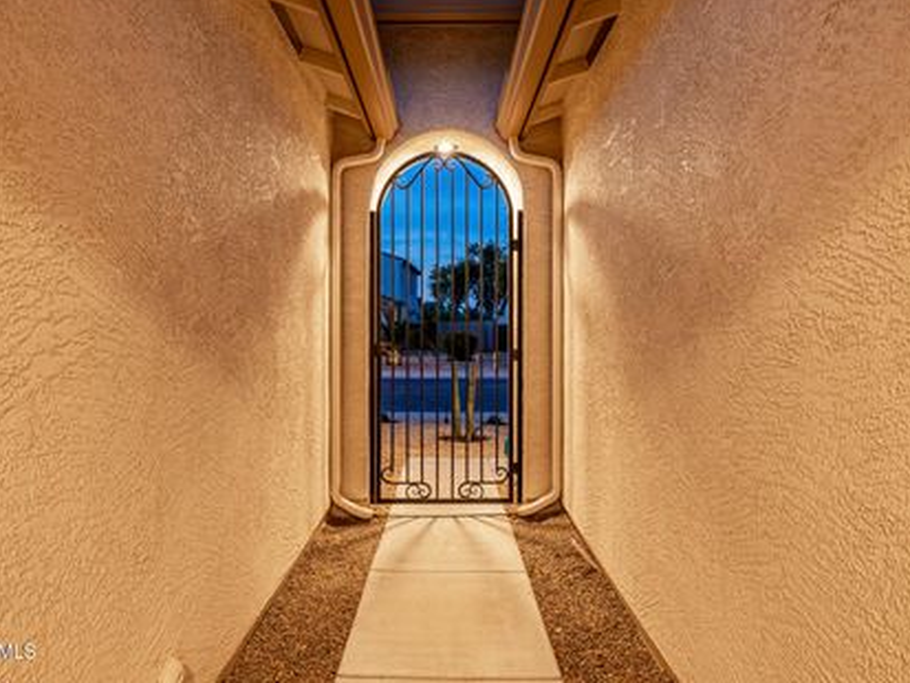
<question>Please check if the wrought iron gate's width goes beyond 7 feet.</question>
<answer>No</answer>
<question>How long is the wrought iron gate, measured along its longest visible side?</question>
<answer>7.3 feet</answer>
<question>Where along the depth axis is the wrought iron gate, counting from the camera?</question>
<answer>14.3 feet</answer>
